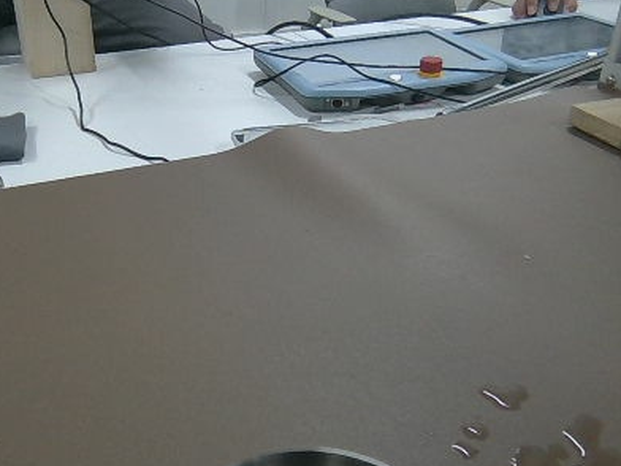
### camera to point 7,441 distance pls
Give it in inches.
Point 7,441 has a depth from the camera of 11.0 inches.

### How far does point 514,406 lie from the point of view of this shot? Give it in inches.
From where the picture was taken, point 514,406 is about 12.5 inches away.

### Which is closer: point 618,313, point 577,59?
Comparing point 618,313 and point 577,59, the smaller distance from the camera belongs to point 618,313.

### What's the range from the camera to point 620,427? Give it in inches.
Measured from the camera, point 620,427 is 12.2 inches away.

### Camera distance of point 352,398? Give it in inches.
Relative to the camera, point 352,398 sits at a depth of 12.4 inches.

